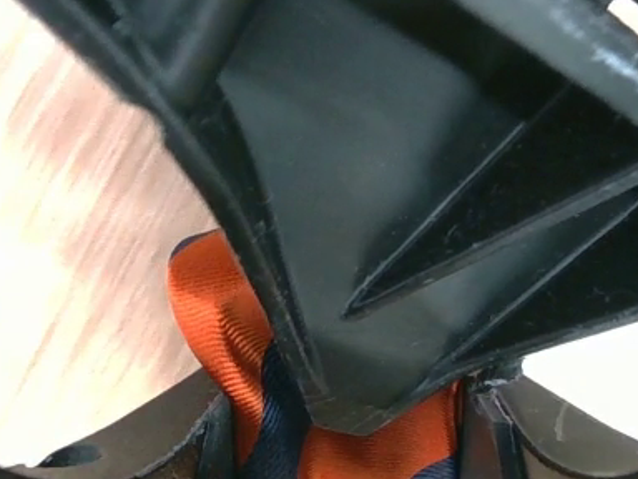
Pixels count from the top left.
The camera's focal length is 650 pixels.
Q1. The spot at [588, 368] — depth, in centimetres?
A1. About 16.4 centimetres.

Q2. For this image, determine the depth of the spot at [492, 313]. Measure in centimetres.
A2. About 9.1 centimetres.

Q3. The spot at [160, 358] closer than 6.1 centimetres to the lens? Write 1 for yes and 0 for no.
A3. 0

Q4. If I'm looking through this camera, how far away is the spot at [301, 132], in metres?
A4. About 0.064 metres.

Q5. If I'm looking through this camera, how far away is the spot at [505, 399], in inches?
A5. About 3.6 inches.

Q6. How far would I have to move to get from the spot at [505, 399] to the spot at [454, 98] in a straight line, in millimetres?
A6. About 48 millimetres.

